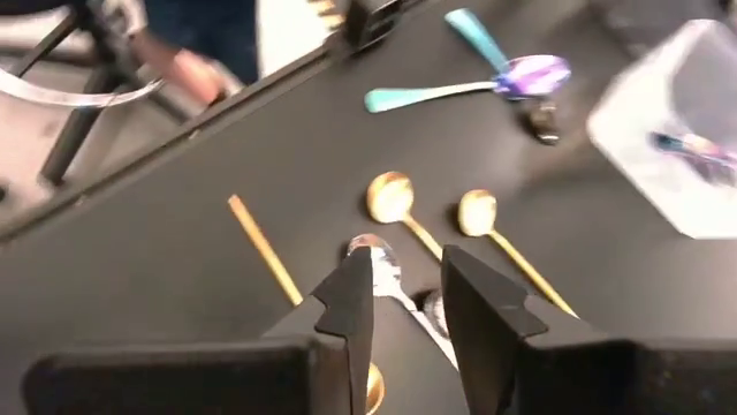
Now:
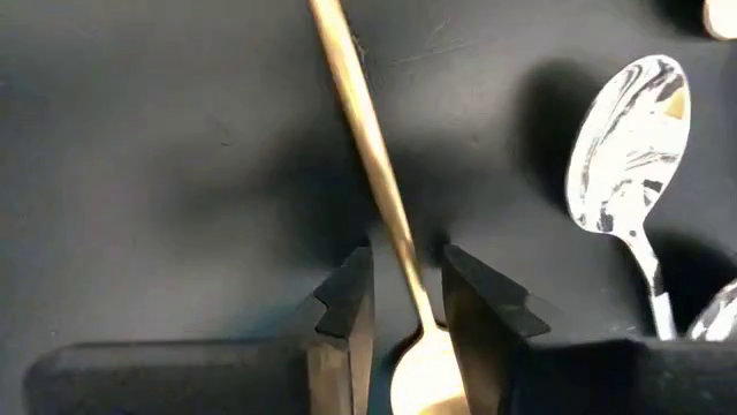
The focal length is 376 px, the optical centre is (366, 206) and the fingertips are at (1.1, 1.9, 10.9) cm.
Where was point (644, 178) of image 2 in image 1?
[393, 273]
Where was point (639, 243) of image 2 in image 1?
[402, 297]
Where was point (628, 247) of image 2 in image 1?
[398, 299]
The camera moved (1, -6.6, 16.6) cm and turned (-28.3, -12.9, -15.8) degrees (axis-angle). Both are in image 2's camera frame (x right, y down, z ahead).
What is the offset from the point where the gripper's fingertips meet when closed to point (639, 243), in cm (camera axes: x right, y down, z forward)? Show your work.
Match in image 1: (402, 297)
Lens distortion: small
Corrected for the turn = (402, 297) rotated by (28.3, 12.9, 15.8) degrees = (490, 128)
Shift in x = 490 - 639 = -149 px
Pixels from centre = 490 - 366 = 124 px
Depth = (focal length * move right - pixels from centre * move ahead) / shift = (376 * 1 - 124 * 16.6) / (-149) = (376 - 2058.4) / (-149) = -1682.4 / (-149) = 11.3 cm
Right of the camera = (x - centre x) * depth / focal length = (639 - 366) * 11.3 / 376 = 8.2 cm
Down from the camera = (y - centre y) * depth / focal length = (243 - 206) * 11.3 / 376 = 1.1 cm
From the fingertips = (right, down, depth) - fingertips = (8.2, 1.1, 11.3) - (1.1, 1.9, 10.9) = (7.1, -0.8, 0.4) cm
Is that point where the fingertips would close? no
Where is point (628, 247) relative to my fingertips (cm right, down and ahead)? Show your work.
Match in image 1: (398, 299)
Lens distortion: small
Corrected for the turn = (398, 299) rotated by (28.3, 12.9, 15.8) degrees = (485, 129)
Shift in x = 485 - 628 = -143 px
Pixels from centre = 485 - 366 = 119 px
Depth = (focal length * move right - pixels from centre * move ahead) / shift = (376 * 1 - 119 * 16.6) / (-143) = (376 - 1975.4) / (-143) = -1599.4 / (-143) = 11.2 cm
Right of the camera = (x - centre x) * depth / focal length = (628 - 366) * 11.2 / 376 = 7.8 cm
Down from the camera = (y - centre y) * depth / focal length = (247 - 206) * 11.2 / 376 = 1.2 cm
From the fingertips = (right, down, depth) - fingertips = (7.8, 1.2, 11.2) - (1.1, 1.9, 10.9) = (6.7, -0.7, 0.3) cm
Is that point where the fingertips would close? no
